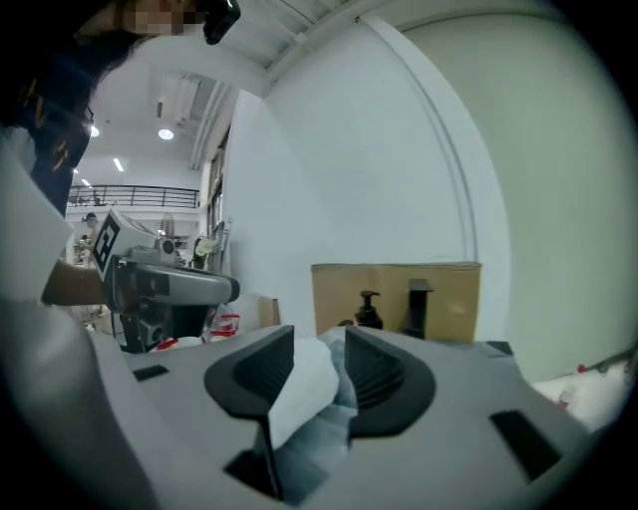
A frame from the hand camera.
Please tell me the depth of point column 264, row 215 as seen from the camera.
0.990m
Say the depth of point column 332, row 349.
0.385m
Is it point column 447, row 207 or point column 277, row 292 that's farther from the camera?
Point column 277, row 292
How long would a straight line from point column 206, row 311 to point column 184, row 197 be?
6.492m
